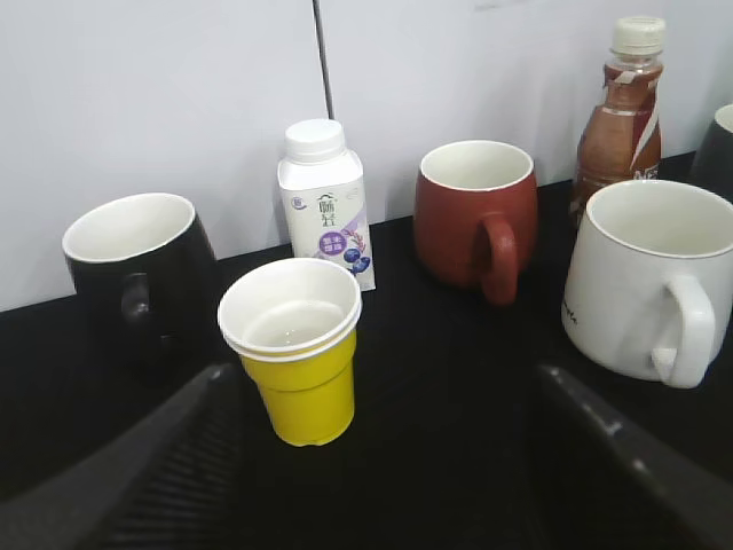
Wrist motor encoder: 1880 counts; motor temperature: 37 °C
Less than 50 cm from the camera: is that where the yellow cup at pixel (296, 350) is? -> yes
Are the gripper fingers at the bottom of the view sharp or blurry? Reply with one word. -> Blurry
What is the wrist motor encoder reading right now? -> 1880 counts
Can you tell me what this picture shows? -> Several mugs, a yellow cup with a white rim and two bottles stand on a black surface in front of a pale wall, with blurry dark gripper fingers in the foreground.
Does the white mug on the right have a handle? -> Yes, it does.
